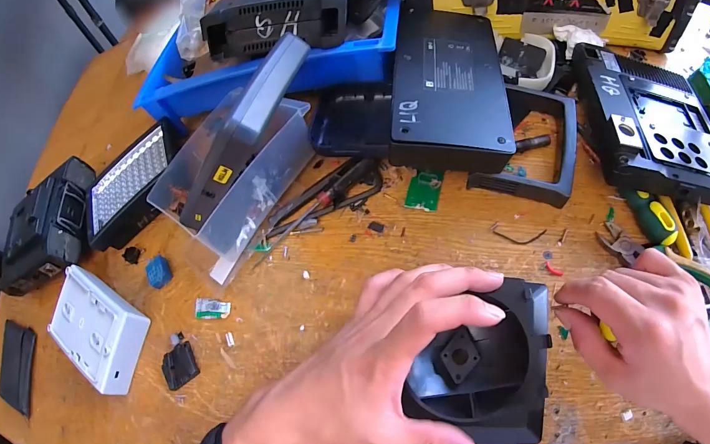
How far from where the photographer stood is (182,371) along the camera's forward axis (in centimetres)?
32.2

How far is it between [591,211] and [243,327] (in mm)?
331

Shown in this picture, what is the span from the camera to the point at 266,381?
0.301 meters

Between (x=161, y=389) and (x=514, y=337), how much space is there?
33.4 cm

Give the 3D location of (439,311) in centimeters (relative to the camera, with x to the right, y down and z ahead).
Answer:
(4.5, 4.8, 19.8)

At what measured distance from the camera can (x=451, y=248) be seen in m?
0.313

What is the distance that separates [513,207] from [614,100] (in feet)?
0.479

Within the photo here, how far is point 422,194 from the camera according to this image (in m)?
0.335

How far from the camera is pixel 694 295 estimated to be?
0.169 metres

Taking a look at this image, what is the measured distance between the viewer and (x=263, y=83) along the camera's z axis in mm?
243

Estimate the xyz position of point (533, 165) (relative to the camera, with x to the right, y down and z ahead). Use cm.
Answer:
(16.2, -5.7, 32.9)

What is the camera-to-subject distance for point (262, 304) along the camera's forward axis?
333mm

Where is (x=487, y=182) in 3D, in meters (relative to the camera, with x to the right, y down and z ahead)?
(0.110, -0.035, 0.313)

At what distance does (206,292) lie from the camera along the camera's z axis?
1.152ft

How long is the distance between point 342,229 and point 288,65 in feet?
0.494

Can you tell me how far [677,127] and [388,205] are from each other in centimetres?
29.0

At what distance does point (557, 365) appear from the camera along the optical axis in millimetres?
251

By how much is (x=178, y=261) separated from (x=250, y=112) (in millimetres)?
215
